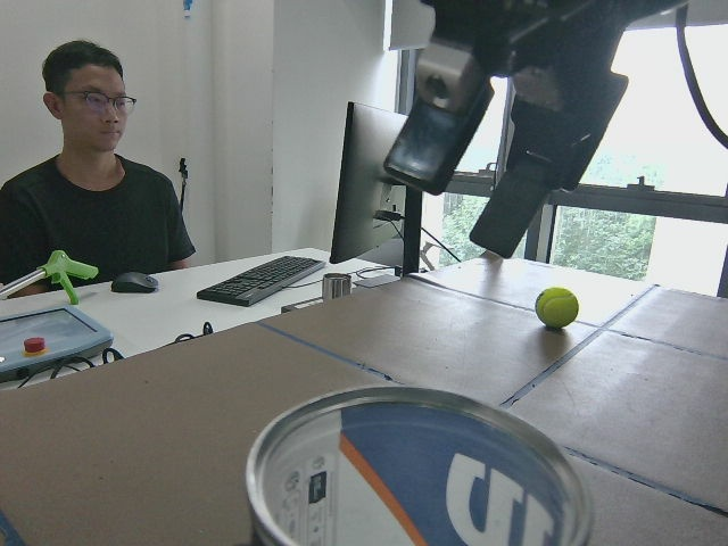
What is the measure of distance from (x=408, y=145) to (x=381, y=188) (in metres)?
1.022

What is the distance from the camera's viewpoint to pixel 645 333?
85.6 cm

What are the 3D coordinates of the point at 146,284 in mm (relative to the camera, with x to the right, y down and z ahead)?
(-526, 21, 1274)

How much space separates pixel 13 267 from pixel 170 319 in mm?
497

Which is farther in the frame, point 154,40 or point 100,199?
point 154,40

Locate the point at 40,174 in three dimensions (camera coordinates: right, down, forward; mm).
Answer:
(-816, -256, 1329)

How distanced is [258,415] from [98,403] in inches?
6.72

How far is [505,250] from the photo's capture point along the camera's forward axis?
30.3 cm

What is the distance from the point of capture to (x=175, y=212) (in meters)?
1.561

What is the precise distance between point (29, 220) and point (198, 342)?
2.746 feet

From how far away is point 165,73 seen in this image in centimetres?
255.5

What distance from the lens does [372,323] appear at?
2.752ft

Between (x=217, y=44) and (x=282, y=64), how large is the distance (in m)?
0.364

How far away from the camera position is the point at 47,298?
1.166 meters

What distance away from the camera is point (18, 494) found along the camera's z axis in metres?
0.411

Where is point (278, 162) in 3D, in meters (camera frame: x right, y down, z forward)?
(-0.398, -0.525, 2.437)

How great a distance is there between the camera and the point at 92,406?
54.6 centimetres

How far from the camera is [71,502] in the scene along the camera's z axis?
0.406 metres

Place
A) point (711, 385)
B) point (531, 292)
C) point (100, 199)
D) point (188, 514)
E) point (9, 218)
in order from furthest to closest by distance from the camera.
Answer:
point (100, 199)
point (9, 218)
point (531, 292)
point (711, 385)
point (188, 514)

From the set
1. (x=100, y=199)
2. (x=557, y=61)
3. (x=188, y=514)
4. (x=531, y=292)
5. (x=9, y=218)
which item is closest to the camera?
(x=557, y=61)

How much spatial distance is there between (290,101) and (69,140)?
127.4cm

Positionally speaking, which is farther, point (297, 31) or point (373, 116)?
point (297, 31)

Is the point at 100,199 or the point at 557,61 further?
the point at 100,199
